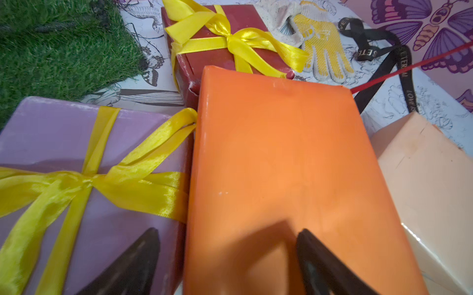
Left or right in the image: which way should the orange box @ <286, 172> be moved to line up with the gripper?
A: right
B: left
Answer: B
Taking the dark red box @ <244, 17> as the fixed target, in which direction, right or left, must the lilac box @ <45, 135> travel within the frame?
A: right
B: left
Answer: A
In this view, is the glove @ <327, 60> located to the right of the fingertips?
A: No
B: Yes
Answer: B
